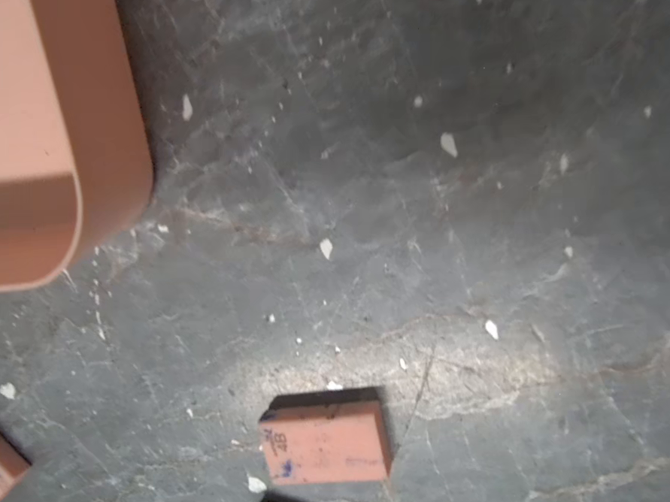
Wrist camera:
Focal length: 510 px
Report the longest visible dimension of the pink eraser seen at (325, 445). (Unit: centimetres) about 5 centimetres
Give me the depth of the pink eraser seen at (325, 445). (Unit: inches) about 7 inches
